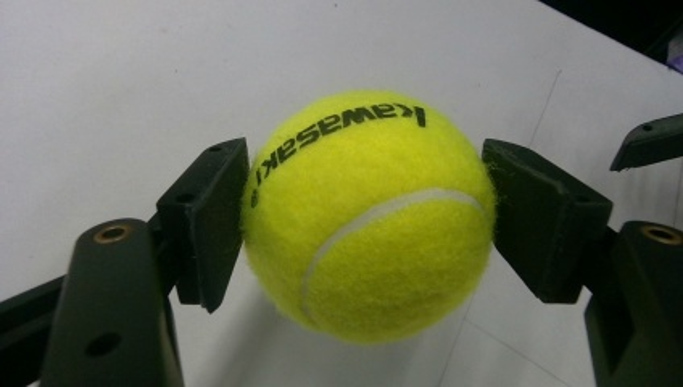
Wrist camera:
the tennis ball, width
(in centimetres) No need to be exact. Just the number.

7

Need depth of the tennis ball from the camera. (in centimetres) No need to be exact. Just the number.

8

